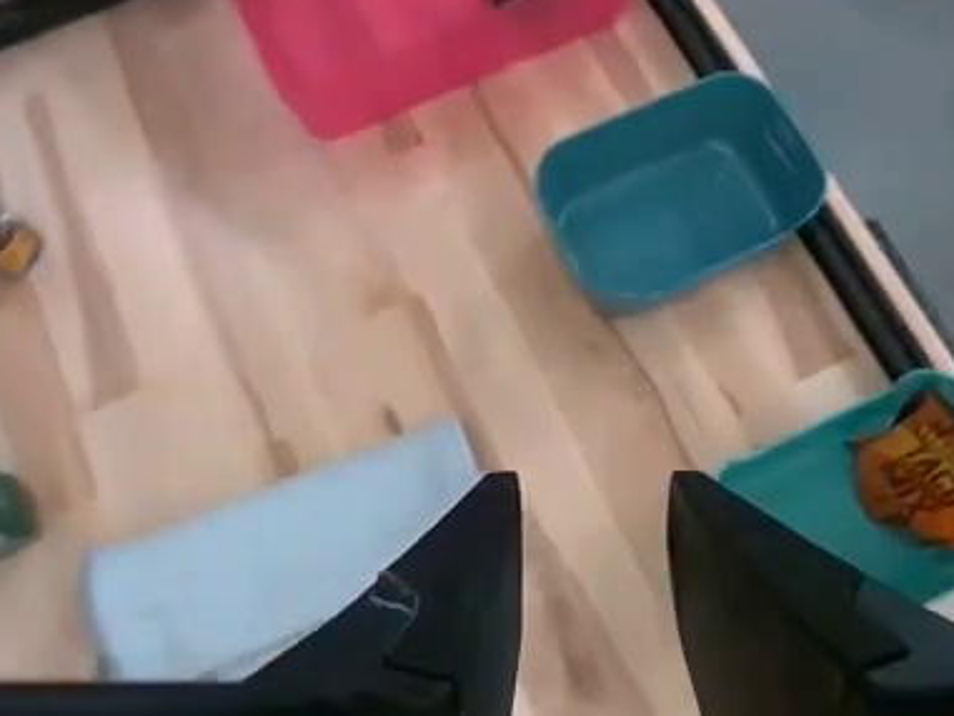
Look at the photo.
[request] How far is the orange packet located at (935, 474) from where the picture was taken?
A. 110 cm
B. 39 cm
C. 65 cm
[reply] B
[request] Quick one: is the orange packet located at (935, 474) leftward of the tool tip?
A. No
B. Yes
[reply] A
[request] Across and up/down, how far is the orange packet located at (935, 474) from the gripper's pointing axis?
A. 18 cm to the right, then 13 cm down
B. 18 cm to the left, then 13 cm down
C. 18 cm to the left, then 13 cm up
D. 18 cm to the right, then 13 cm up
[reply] A
